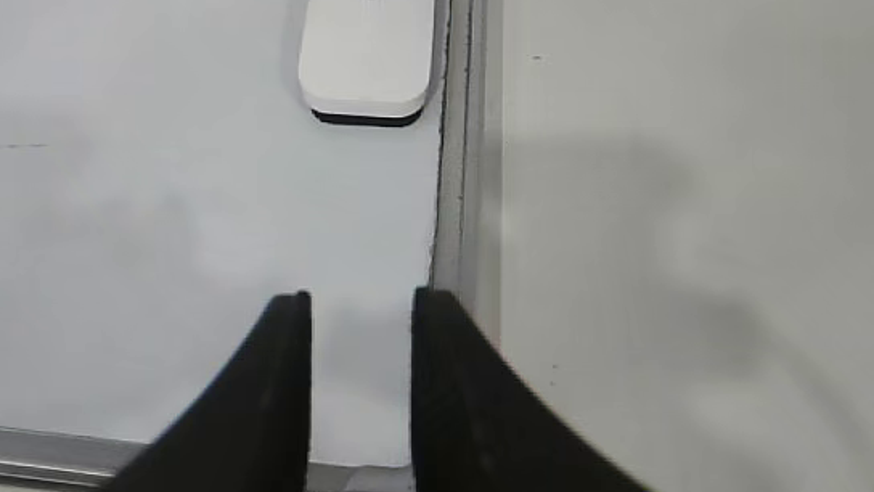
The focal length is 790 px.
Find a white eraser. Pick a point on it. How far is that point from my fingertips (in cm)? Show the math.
Where the fingertips would meet: at (355, 343), depth ≈ 12.1 cm
White eraser: at (368, 34), depth ≈ 38.1 cm
Forward = object depth - fingertip depth = 38.1 - 12.1 = 26.0 cm
Right of the fingertips ≈ 0.4 cm
Down from the fingertips ≈ -9.5 cm
Straight-line distance = √(forward² + right² + down²) = √(26.0² + 0.4² + (-9.5)²) = 27.7 cm
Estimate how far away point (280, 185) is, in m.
0.359
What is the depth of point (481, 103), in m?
0.388
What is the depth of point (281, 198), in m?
0.355
